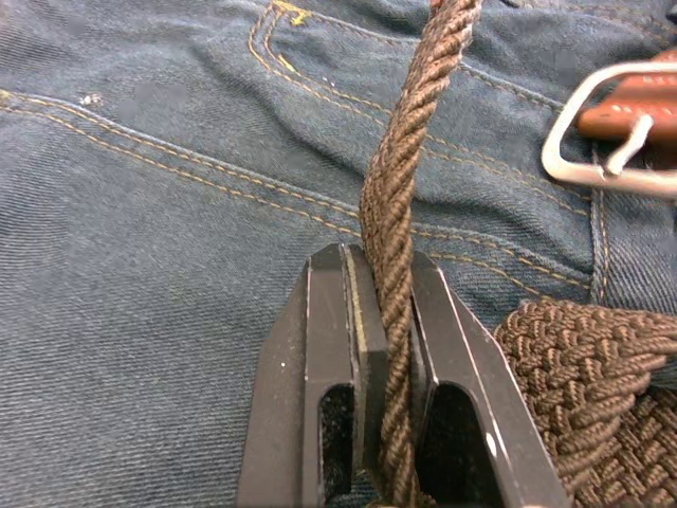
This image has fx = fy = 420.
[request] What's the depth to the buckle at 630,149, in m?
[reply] approximately 0.108 m
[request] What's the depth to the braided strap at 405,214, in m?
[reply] approximately 0.068 m
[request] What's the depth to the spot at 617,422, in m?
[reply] approximately 0.067 m
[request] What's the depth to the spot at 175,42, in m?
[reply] approximately 0.159 m
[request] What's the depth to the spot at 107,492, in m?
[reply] approximately 0.082 m
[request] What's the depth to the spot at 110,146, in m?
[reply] approximately 0.132 m
